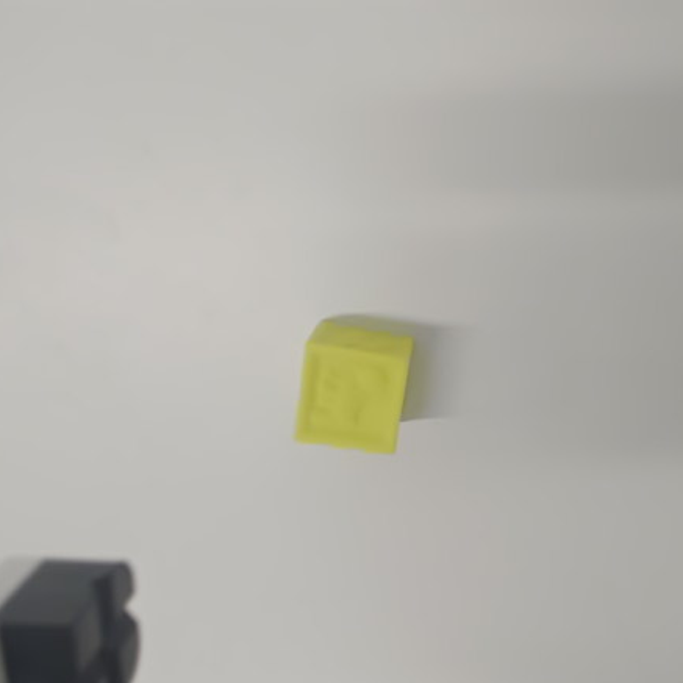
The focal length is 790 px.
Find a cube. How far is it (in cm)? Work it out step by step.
Location: (355, 371)
Edge pixels: (304, 379), (404, 396)
Size in pixels = √((404 - 304)² + (396 - 379)²) = 101 px
Actual size ≈ 5.2 cm
Depth = focal length · actual size / size in pixels = 790 · 5.2 / 101 = 40.7 cm
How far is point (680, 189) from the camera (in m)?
0.435
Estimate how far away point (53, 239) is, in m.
0.437
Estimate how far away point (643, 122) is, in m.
0.426
